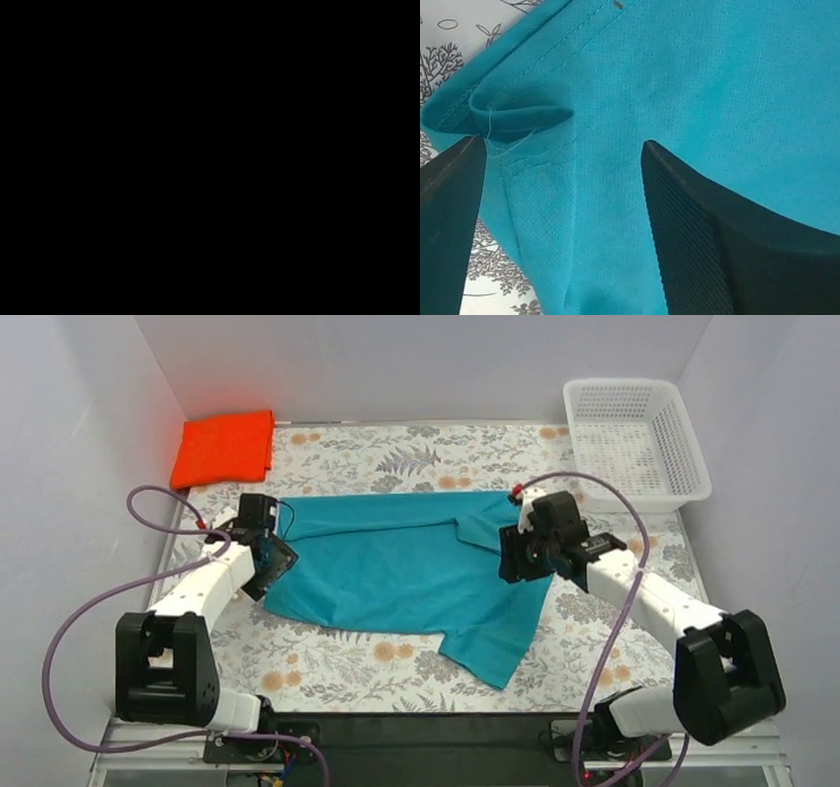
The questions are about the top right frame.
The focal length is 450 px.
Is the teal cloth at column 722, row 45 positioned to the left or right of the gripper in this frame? Right.
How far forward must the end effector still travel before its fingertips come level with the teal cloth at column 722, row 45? Approx. 2.1in.
